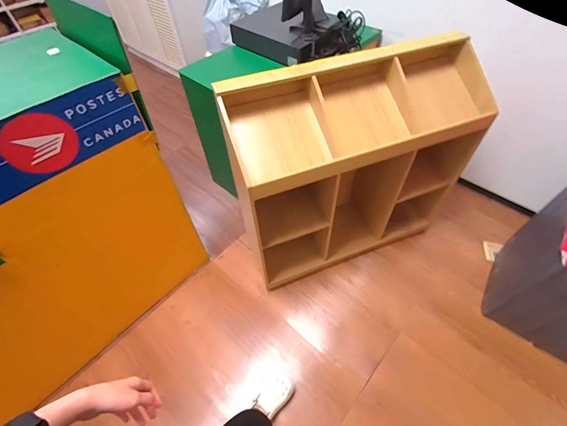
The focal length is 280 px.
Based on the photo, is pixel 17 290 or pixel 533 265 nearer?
pixel 17 290

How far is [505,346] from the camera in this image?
1.168m

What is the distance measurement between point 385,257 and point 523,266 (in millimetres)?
565

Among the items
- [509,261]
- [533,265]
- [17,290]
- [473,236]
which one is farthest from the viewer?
[473,236]

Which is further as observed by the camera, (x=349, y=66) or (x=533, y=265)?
(x=533, y=265)

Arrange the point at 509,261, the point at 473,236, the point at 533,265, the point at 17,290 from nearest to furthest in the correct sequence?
the point at 17,290 → the point at 533,265 → the point at 509,261 → the point at 473,236

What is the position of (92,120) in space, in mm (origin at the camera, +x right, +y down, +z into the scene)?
(-509, -245, 758)

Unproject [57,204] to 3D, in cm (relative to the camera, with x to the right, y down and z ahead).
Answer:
(-64.7, -2.5, 81.6)

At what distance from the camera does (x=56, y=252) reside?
35.42 inches

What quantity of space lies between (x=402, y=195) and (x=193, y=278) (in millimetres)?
1097

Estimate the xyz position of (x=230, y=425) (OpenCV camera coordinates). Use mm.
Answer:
(-163, 655, 879)

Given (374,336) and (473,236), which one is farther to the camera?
(473,236)

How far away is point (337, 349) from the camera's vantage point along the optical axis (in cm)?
125.5

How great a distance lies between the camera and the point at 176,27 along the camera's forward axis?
2373 mm

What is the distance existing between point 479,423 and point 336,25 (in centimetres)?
169.0

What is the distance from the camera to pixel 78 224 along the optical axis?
901mm

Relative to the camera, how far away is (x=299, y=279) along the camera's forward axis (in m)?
1.441

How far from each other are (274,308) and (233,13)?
1745mm

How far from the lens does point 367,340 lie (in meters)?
1.257

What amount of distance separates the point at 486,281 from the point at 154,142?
1.563 m

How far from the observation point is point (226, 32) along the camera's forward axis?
1816 millimetres

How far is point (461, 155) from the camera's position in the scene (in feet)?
3.767

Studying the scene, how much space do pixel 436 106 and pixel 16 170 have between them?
1253 millimetres
